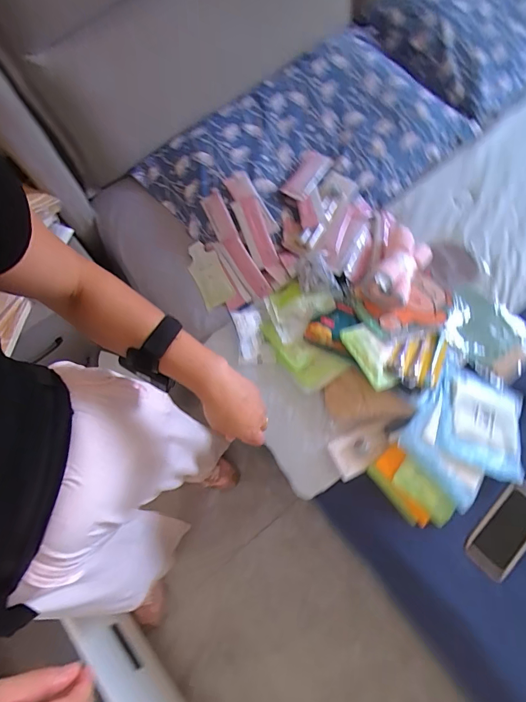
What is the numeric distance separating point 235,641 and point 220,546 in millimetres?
256

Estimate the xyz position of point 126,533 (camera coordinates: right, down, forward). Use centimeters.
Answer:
(-22.9, 30.6, 65.6)

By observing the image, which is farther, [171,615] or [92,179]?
[171,615]

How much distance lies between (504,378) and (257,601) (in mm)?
889

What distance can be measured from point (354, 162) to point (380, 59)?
24.2cm

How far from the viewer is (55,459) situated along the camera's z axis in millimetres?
401

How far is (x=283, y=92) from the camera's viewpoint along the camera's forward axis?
936 millimetres

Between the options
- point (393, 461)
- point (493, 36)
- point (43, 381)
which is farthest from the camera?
point (493, 36)

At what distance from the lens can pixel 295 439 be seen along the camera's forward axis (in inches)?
31.18

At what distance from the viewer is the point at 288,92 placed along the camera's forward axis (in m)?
0.93

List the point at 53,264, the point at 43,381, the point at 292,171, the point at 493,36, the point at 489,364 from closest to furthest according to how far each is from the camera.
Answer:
the point at 53,264
the point at 43,381
the point at 489,364
the point at 292,171
the point at 493,36

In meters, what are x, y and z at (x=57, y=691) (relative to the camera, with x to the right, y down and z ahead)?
(-0.146, 0.242, 0.277)

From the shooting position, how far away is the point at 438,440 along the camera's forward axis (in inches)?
28.86

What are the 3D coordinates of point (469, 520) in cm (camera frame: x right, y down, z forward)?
(38.5, 31.6, 72.7)

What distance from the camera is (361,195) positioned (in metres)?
0.93

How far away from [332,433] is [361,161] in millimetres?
630

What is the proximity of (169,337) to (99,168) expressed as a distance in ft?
2.25

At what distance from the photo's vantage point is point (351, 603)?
1057 mm

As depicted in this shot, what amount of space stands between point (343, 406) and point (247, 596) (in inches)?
28.01

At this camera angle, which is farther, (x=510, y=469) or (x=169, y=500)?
(x=169, y=500)

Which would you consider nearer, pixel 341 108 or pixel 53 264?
pixel 53 264

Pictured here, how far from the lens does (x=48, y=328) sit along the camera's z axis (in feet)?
3.12

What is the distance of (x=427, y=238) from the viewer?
0.93m
